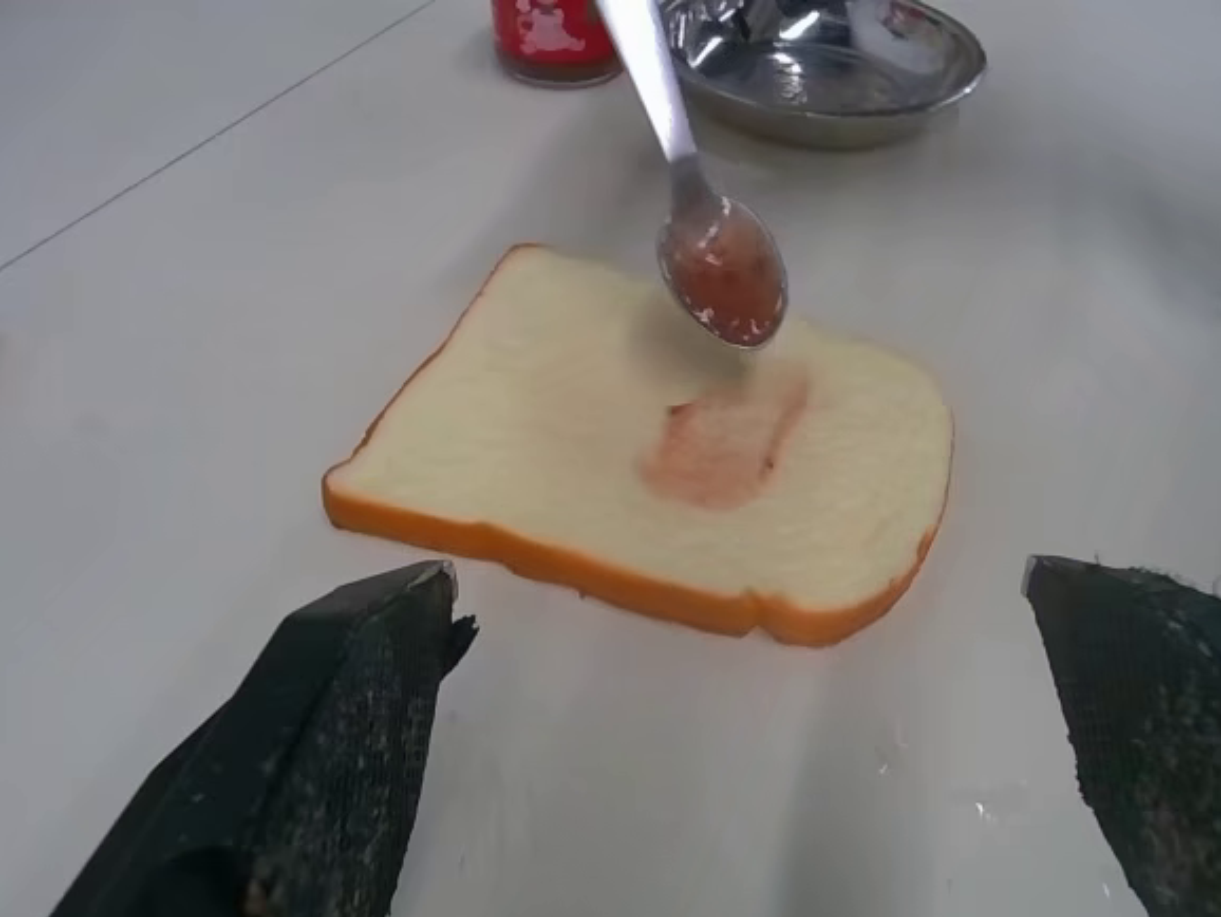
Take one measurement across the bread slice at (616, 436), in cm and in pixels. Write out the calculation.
Actual size ≈ 13.9 cm
Endpoints: (411, 379), (936, 527)
Size in the image = √((936 - 411)² + (527 - 379)²) = 545 px
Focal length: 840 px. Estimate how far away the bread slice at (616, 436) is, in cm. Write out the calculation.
Depth = focal length · actual size / size in the image = 840 · 13.9 / 545 = 21.4 cm
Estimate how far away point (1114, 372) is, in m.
0.260
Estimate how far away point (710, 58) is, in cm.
36.5
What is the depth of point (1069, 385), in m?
0.255
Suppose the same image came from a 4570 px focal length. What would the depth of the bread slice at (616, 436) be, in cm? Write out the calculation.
Depth = focal length · actual size / size in the image = 4570 · 13.9 / 545 = 116.6 cm
